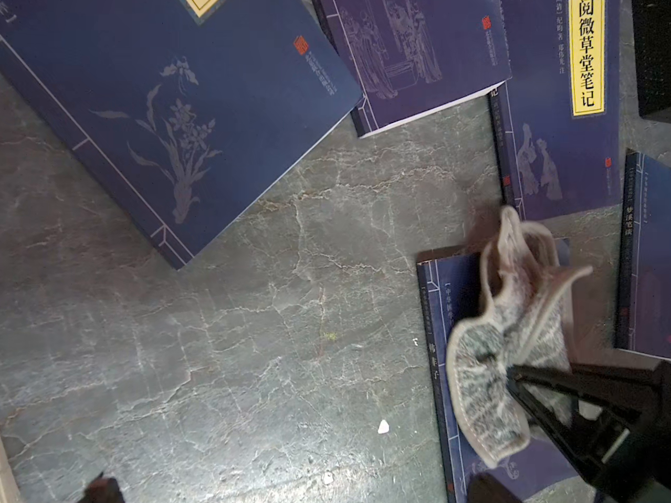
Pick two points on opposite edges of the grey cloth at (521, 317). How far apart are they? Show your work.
Actual size ≈ 14.7 cm
Edges: (472, 447), (552, 239)
Size in the image = √((552 - 472)² + (447 - 239)²) = 223 px
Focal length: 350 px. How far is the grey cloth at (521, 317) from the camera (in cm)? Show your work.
Depth = focal length · actual size / size in the image = 350 · 14.7 / 223 = 23.1 cm
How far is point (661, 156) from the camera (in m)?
0.388
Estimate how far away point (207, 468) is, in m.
0.194
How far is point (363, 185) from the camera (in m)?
0.237
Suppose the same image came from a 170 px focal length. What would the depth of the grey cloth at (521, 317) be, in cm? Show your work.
Depth = focal length · actual size / size in the image = 170 · 14.7 / 223 = 11.2 cm
